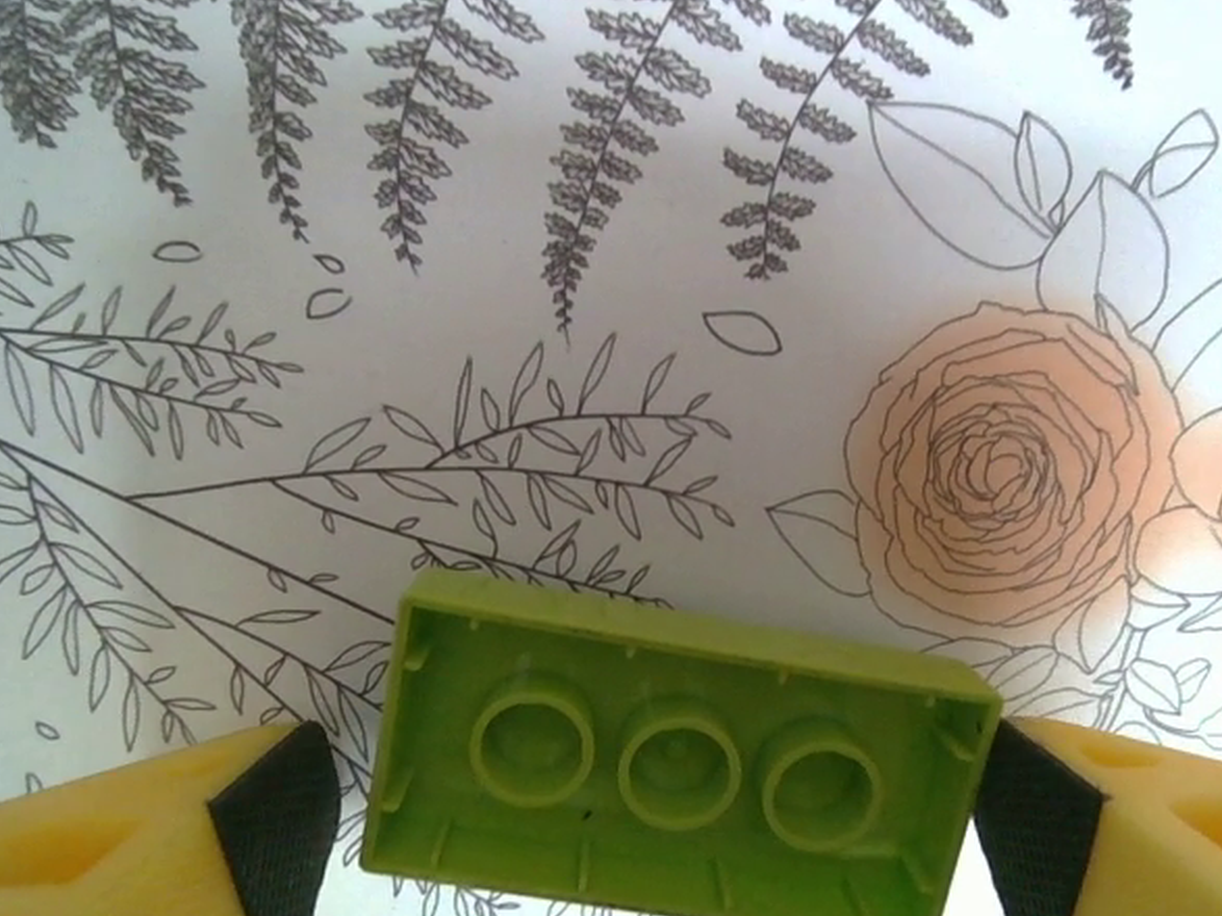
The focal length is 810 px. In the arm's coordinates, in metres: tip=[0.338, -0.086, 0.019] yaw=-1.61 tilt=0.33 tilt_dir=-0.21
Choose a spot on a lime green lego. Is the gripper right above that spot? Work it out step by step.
Lime green lego: pixel (617, 752)
Going straight down, the gripper lands at: (655, 758)
Gap right in the picture ~ -0.004 m
Gap up in the picture ~ 0.003 m
Picture right, in the arm's axes = (cos(yaw), sin(yaw)) = (cos(-1.61), sin(-1.61)) = (-0.039, -0.999)
Picture up, in the arm's axes = (-sin(yaw), cos(yaw)) = (0.999, -0.039)
Move = gap right * picture right + gap up * picture up = -0.004 * (-0.039, -0.999) + 0.003 * (0.999, -0.039) = (0.003, 0.004) m
Target = tip + move = (0.338, -0.086) + (0.003, 0.004) = (0.341, -0.082) m
Distance to move = sqrt(0.003**2 + 0.004**2) = 0.005 m
Lined up (within 0.02 m)? 0.005 < 0.02, so yes
